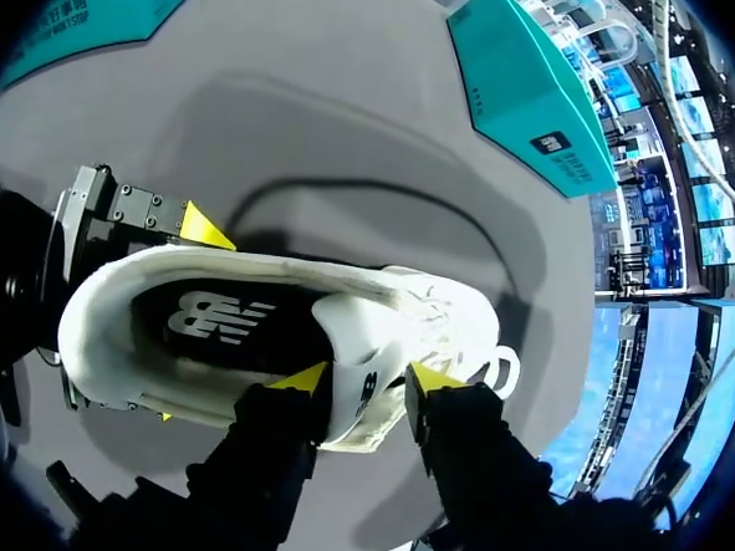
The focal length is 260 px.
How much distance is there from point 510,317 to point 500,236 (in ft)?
0.359

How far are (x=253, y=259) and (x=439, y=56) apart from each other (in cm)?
39.6

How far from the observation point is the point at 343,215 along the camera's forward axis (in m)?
0.208

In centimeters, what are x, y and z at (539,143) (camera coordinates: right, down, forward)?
(25.0, -19.1, 28.9)

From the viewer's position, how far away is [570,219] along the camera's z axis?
461 millimetres

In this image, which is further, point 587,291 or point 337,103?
point 587,291

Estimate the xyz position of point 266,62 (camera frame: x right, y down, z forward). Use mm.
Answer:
(-94, -196, 171)

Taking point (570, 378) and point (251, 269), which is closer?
point (251, 269)

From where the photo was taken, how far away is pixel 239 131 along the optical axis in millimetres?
166

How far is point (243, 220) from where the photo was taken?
0.170 meters

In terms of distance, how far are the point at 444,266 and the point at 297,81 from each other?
0.230 metres

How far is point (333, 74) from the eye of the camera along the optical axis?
20.3 centimetres

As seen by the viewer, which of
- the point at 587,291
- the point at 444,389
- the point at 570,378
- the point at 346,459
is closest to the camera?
the point at 444,389

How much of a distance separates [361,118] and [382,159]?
0.152ft

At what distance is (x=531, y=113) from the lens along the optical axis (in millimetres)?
232

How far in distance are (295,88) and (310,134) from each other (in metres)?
0.053

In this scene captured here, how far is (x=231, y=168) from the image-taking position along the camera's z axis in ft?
0.541

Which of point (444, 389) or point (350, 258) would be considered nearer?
point (444, 389)

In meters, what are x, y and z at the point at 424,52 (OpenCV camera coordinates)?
(0.080, -0.311, 0.265)

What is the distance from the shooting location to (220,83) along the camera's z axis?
6.05 inches

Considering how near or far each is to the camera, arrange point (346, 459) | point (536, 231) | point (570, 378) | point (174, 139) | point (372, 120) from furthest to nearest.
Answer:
point (570, 378)
point (536, 231)
point (372, 120)
point (346, 459)
point (174, 139)

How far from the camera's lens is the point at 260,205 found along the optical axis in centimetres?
17.6

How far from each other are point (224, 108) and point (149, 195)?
0.109 metres
